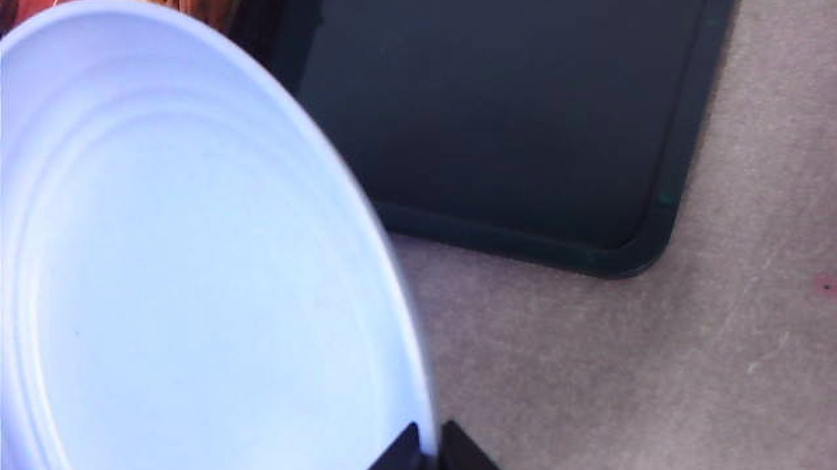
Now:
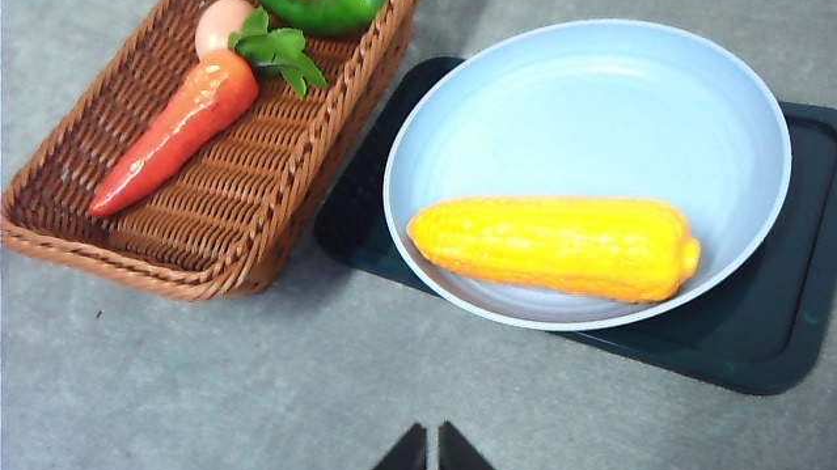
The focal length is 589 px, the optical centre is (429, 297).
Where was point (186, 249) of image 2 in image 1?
hidden
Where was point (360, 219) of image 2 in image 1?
hidden
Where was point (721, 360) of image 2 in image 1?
[582, 251]
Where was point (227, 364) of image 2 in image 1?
hidden
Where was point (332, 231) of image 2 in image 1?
hidden
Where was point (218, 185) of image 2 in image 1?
hidden
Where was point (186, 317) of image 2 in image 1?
hidden
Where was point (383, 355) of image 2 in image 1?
hidden
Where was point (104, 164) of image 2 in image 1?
out of view
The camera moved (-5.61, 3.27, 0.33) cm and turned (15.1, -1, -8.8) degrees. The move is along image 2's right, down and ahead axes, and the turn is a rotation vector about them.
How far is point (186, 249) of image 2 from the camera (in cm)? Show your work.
In image 1: hidden, so can't triangulate
Estimated depth ≈ 36.5 cm
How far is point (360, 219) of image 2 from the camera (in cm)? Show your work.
In image 1: hidden, so can't triangulate
Estimated depth ≈ 35.3 cm
